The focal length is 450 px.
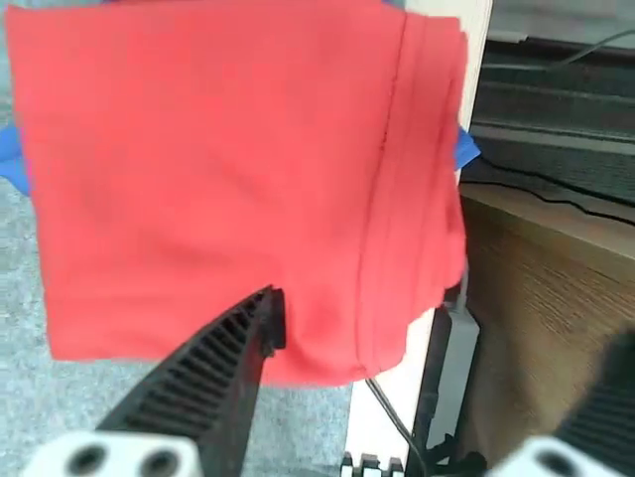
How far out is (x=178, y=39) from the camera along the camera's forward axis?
0.20 meters

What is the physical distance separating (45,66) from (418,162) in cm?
16.9

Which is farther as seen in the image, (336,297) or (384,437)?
(384,437)

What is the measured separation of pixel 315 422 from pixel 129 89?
21.9cm

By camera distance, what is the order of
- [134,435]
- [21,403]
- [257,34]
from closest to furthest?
[134,435], [257,34], [21,403]

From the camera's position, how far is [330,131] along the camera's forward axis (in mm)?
200

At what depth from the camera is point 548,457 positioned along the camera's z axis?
2.78 inches

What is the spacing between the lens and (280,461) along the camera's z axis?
0.959ft

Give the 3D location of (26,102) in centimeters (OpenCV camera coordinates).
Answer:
(-12.3, -5.6, 19.5)

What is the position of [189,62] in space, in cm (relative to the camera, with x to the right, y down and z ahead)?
(-5.3, -7.4, 19.6)

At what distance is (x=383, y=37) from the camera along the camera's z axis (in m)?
0.20

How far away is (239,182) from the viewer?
20.3 centimetres

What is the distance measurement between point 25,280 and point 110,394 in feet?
0.27

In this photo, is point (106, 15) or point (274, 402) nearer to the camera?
point (106, 15)

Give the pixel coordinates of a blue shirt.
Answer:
[16, 159]

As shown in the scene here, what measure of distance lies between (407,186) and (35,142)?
16.9cm

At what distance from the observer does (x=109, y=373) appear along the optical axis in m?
0.27

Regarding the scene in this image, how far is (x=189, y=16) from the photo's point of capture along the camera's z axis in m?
0.20
